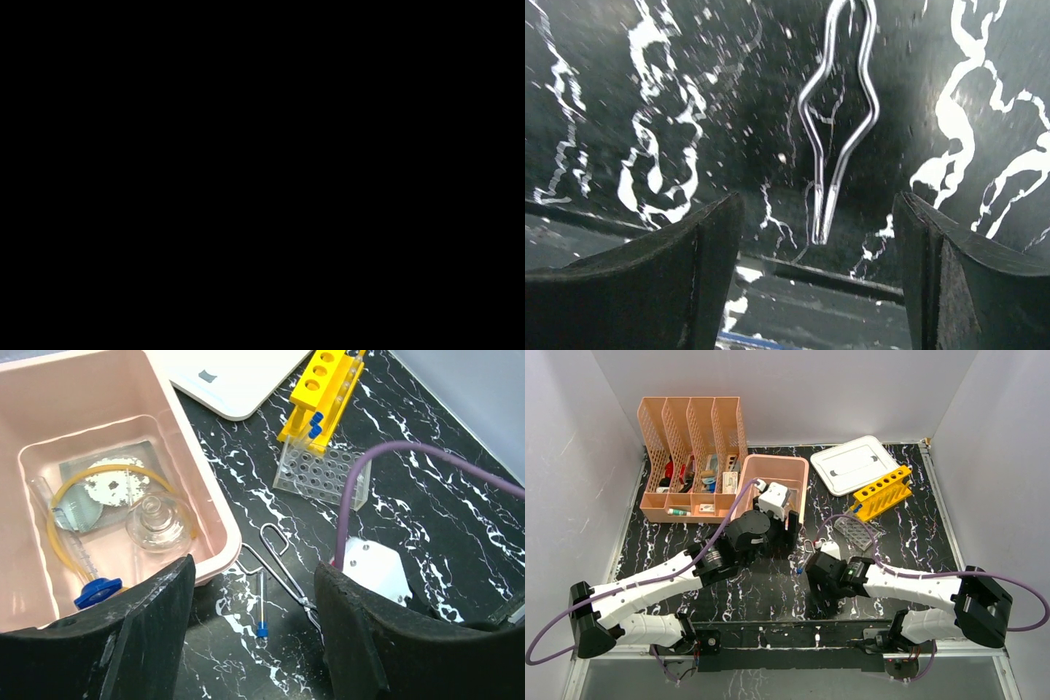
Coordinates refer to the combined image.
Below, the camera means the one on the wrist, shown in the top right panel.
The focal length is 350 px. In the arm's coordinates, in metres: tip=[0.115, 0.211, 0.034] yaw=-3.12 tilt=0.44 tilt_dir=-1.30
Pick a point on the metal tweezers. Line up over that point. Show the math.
Metal tweezers: at (824, 192)
Going straight down, the gripper lands at: (824, 173)
Gap right in the picture ≈ 0.000 m
Gap up in the picture ≈ -0.011 m
Picture right, in the arm's axes = (cos(yaw), sin(yaw)) = (cos(-3.12), sin(-3.12)) = (-1.000, -0.022)
Picture up, in the arm's axes = (-sin(yaw), cos(yaw)) = (0.022, -1.000)
Move = gap right × picture right + gap up × picture up = 0.000 × (-1.000, -0.022) + (-0.011) × (0.022, -1.000) = (0.000, 0.011) m
New position = tip + move = (0.115, 0.211) + (0.000, 0.011) = (0.115, 0.222) m
Distance to move = √(0.000² + 0.011²) = 0.011 m
Lined up to begin with (within 0.02 m)? 0.011 < 0.02, so yes
